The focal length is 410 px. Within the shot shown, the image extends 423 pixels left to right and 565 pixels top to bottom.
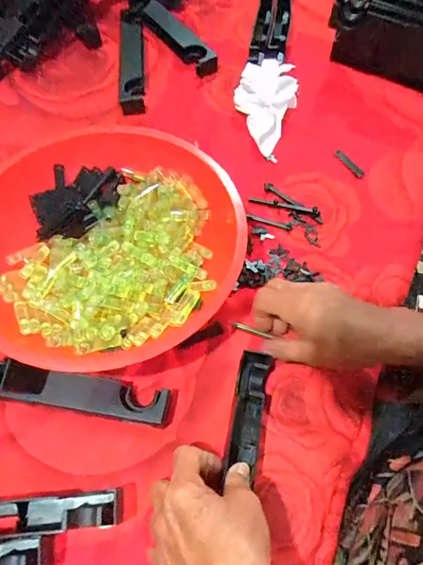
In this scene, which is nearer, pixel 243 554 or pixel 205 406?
pixel 243 554

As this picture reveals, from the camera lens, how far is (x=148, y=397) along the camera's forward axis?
357mm

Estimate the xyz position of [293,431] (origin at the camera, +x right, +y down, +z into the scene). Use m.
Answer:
(0.070, 0.127, 0.345)

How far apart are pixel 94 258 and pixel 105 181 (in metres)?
0.094

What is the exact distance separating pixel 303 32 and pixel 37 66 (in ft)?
1.280

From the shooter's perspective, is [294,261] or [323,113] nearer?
[294,261]

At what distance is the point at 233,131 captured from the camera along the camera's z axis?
0.525 m

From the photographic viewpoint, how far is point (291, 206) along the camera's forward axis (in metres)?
0.456

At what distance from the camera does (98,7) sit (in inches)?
23.54

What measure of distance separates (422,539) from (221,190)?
1.025 feet

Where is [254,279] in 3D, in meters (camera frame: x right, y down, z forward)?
(0.044, -0.003, 0.418)

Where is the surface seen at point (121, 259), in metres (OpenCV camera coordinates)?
(-0.088, -0.023, 0.400)

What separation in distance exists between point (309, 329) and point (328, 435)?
96 mm

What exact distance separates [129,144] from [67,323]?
0.636ft

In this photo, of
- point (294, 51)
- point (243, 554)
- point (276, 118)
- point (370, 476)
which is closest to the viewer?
point (243, 554)

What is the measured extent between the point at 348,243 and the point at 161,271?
0.207 m

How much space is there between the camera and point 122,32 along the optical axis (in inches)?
23.55

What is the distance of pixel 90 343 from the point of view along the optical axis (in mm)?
343

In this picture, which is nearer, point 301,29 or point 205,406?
point 205,406

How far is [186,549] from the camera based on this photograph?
244 millimetres

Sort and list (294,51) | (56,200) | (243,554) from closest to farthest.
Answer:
(243,554) → (56,200) → (294,51)

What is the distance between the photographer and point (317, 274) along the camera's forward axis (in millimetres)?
419

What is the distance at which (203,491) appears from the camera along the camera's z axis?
10.41 inches
